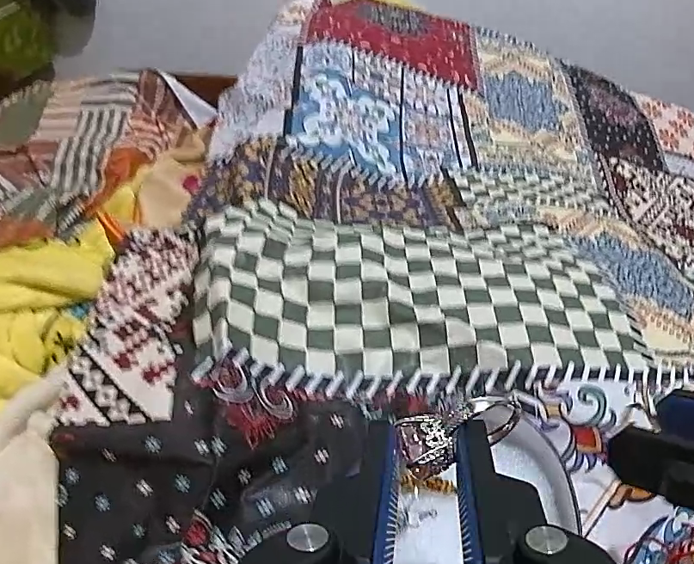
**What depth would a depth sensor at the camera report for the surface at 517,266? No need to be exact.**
315 mm.

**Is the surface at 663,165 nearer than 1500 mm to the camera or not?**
Yes.

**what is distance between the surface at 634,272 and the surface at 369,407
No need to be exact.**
232 mm.

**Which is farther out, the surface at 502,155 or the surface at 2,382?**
The surface at 502,155.

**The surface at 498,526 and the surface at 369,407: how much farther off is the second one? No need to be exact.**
174 mm.

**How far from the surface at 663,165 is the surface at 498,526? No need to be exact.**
737 mm.

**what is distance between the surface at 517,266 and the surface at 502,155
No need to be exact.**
308 mm.

